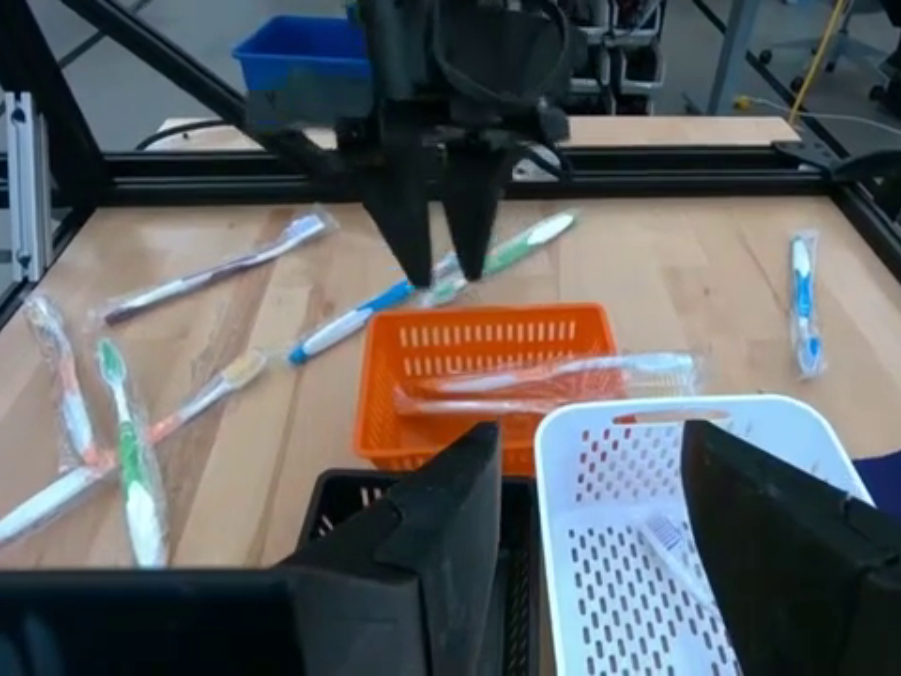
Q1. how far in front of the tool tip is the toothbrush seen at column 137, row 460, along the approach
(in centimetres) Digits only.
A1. 20.8

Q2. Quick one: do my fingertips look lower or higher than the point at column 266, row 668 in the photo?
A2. higher

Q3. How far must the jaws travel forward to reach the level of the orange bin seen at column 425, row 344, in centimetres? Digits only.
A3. 27.9

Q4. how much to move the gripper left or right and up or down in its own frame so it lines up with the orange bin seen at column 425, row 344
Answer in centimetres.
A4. left 8.1, down 8.8

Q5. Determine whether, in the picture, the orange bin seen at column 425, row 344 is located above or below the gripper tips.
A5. above

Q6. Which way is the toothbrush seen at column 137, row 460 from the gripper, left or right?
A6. left

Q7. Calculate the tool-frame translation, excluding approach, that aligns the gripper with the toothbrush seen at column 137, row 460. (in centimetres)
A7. left 24.1, down 13.4

